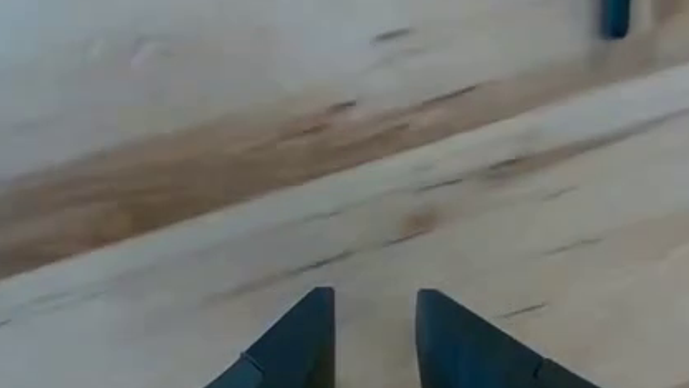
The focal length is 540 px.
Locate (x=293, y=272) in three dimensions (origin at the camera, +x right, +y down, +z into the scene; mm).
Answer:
(-10, 15, 102)

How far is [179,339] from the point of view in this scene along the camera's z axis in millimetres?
100

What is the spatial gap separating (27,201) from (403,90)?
2.62 inches

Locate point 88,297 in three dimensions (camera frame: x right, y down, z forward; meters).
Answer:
(-0.046, 0.018, 0.093)

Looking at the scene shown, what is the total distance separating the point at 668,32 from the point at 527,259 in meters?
0.053

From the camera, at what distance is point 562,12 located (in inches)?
3.99

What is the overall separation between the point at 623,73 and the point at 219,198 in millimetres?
82

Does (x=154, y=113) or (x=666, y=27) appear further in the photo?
(x=666, y=27)

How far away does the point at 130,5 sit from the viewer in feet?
0.271

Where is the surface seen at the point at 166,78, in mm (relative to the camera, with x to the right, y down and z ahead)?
(-29, -18, 87)

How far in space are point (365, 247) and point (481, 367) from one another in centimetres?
3.8

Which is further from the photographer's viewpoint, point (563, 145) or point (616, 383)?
point (616, 383)

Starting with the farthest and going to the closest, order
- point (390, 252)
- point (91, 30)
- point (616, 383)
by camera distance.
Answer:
point (616, 383) → point (390, 252) → point (91, 30)

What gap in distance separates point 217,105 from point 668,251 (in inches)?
4.21

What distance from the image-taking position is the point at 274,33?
0.293 ft

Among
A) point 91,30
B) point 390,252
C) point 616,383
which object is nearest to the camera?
point 91,30

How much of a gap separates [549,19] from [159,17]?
69mm

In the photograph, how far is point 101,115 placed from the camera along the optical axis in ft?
0.282

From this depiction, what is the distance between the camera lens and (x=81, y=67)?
83 millimetres

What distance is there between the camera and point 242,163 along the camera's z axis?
0.094 m

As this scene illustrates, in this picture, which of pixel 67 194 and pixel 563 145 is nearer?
pixel 67 194

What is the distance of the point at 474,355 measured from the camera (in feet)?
0.246

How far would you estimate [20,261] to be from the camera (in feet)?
0.291
